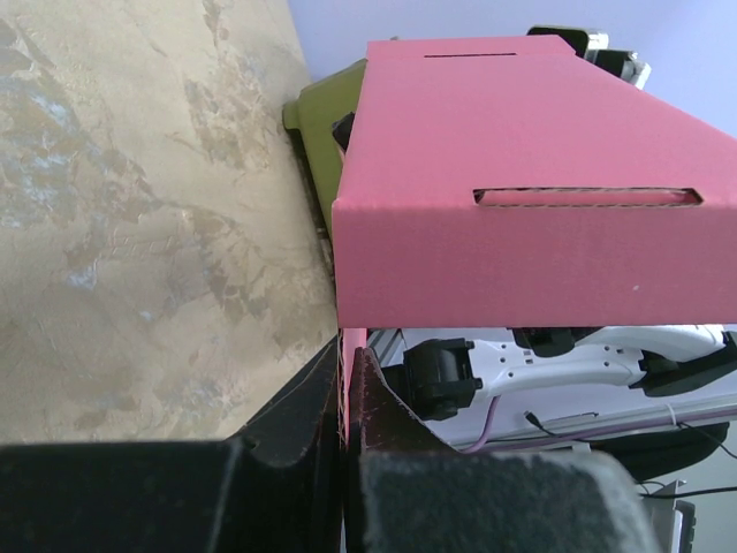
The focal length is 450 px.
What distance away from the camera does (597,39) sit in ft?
0.805

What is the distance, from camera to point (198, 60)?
427 mm

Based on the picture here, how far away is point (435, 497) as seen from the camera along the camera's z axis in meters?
0.031

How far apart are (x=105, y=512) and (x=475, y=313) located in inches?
2.88

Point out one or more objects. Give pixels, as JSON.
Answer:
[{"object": "thin pink card", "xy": [356, 339]}]

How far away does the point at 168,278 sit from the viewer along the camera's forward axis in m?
0.317

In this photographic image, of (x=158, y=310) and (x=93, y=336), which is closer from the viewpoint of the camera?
(x=93, y=336)

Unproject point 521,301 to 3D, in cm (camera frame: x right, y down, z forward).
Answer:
(2.9, 0.4, 9.0)

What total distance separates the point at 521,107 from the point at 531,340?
270 mm

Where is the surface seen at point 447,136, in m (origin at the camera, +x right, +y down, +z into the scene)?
(0.017, -0.034, 0.107)

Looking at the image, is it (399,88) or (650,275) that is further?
(399,88)

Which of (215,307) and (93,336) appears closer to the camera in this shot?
(93,336)

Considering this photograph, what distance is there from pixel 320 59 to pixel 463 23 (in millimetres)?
248

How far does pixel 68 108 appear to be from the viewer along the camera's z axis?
27.0 centimetres

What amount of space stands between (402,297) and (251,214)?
0.390 meters

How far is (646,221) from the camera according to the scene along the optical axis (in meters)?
0.081

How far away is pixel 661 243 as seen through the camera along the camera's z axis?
84mm

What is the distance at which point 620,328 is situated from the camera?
42.6 centimetres
